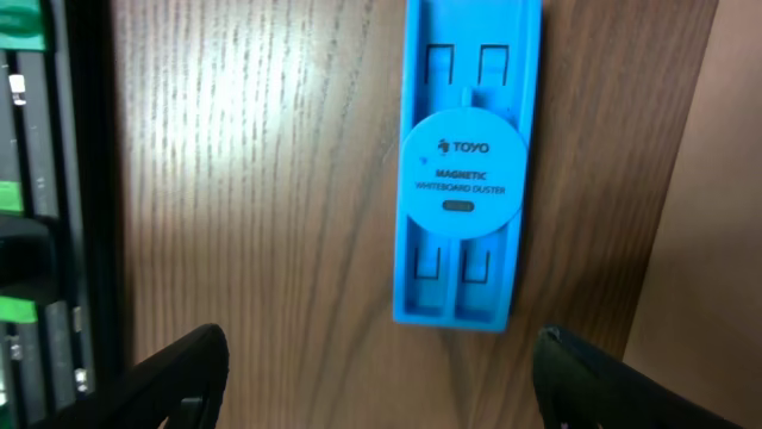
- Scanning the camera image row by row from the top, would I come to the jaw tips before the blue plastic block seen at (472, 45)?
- Nope.
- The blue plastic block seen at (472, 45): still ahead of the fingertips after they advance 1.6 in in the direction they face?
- yep
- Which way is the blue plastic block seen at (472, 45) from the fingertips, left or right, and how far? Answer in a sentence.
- Lining my fingers up with the blue plastic block seen at (472, 45) takes a sideways move of 3.8 cm right.
